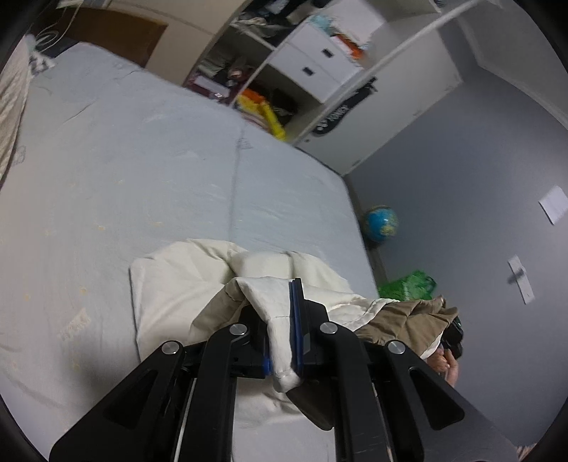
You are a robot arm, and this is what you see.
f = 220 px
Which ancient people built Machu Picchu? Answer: The Inca
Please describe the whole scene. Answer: A black gripper reaches over a large pale grey surface where cream fabric is bunched up, with a brown piece stretching to the right. Behind it are open shelves holding assorted items, and a small globe sits near a grey wall. Part of a person's hand shows at the right.
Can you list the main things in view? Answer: There are black gripper jaws, cream and brown fabric, a large pale grey surface, open shelves with assorted items, a small globe, something green and wall switches.
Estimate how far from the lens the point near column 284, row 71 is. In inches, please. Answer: 40.8
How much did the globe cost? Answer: Can't tell from the photo.
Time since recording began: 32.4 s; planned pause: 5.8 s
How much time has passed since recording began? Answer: It has been 32.4 s since recording began.
